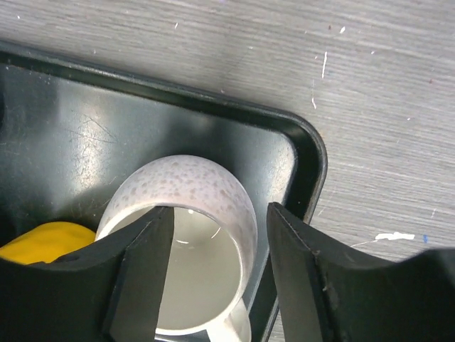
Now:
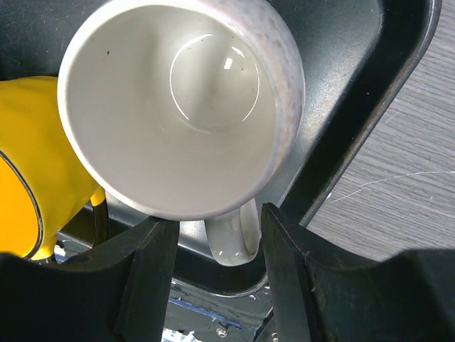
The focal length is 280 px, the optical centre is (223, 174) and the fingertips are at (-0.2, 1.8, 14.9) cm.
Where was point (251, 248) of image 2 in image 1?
[245, 338]
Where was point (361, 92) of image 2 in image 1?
[295, 202]
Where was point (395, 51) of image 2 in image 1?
[308, 175]
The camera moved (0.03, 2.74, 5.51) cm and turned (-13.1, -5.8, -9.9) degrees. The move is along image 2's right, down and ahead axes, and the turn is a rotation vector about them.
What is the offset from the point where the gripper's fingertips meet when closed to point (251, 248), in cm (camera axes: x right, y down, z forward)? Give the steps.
In image 1: (245, 338)
Lens distortion: too large to triangulate
Depth by eye ≈ 13.3 cm
Right of the camera = (x − centre x) × depth ÷ focal length = (251 − 223) × 13.3 ÷ 280 = 1.3 cm
Down from the camera = (y − centre y) × depth ÷ focal length = (248 − 174) × 13.3 ÷ 280 = 3.5 cm
Offset = (right, down, depth) − fingertips = (1.3, 3.5, 13.3) − (-0.2, 1.8, 14.9) = (1.5, 1.7, -1.6) cm
Between the fingers? yes
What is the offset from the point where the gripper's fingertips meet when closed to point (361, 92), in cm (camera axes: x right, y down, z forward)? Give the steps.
In image 1: (295, 202)
Lens distortion: small
Corrected for the turn = (295, 202) rotated by (13.1, 5.8, 9.9) degrees = (325, 153)
Parallax in y = 153 − 92 = 61 px
Pixels from centre = 153 − 174 = -21 px
Depth = (focal length × move down − pixels from centre × move ahead) ÷ parallax = (280 × 2.74 − (-21) × 5.51) ÷ 61 = (767.2 − (-115.71)) ÷ 61 = 882.91 ÷ 61 = 14.5 cm
Right of the camera = (x − centre x) × depth ÷ focal length = (361 − 223) × 14.5 ÷ 280 = 7.1 cm
Down from the camera = (y − centre y) × depth ÷ focal length = (92 − 174) × 14.5 ÷ 280 = -4.2 cm
Offset = (right, down, depth) − fingertips = (7.1, -4.2, 14.5) − (-0.2, 1.8, 14.9) = (7.3, -6.0, -0.4) cm
Between the fingers? no
